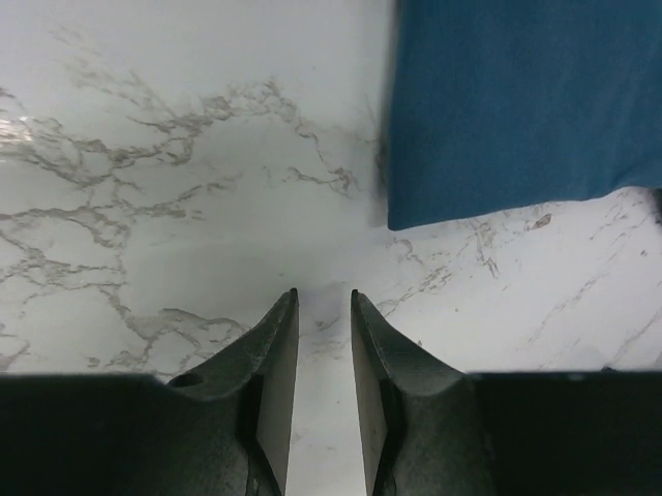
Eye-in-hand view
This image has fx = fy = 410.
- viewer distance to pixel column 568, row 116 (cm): 16.1
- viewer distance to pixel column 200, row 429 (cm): 4.7
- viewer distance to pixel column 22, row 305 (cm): 10.9
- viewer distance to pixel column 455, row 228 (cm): 18.5
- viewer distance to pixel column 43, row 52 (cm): 9.0
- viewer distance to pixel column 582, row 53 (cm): 15.3
